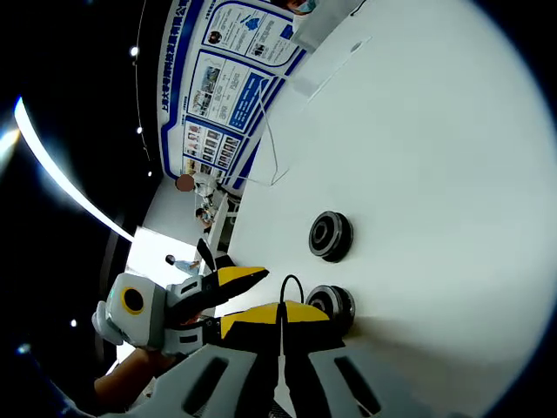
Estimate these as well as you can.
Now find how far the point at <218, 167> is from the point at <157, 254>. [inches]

95.8 in

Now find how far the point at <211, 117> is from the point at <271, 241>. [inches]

109.9 in

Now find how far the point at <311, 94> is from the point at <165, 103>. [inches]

114.7 in

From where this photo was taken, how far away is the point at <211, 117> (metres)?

2.384 m

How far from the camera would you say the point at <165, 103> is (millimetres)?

2051 mm

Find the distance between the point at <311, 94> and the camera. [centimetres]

38.1 cm

